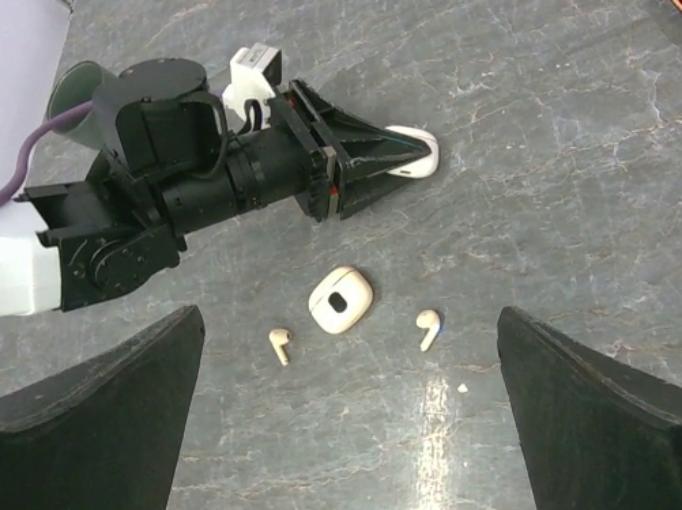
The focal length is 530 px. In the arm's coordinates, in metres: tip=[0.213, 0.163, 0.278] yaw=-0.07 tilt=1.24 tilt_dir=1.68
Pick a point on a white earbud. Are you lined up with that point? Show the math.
White earbud: pixel (429, 320)
Spot straight below the gripper: (529, 384)
Offset right in the image ≈ -0.067 m
Offset up in the image ≈ 0.049 m
Image right, in the arm's axes = (cos(yaw), sin(yaw)) = (cos(-0.07), sin(-0.07)) = (0.998, -0.070)
Image up, in the arm's axes = (-sin(yaw), cos(yaw)) = (0.070, 0.998)
Move = offset right × image right + offset up × image up = -0.067 × (0.998, -0.070) + 0.049 × (0.070, 0.998) = (-0.063, 0.054) m
New position = tip + move = (0.213, 0.163) + (-0.063, 0.054) = (0.150, 0.217) m
Distance to move = √((-0.063)² + 0.054²) = 0.083 m
Lined up (within 0.02 m)? 0.083 ≥ 0.02, so no
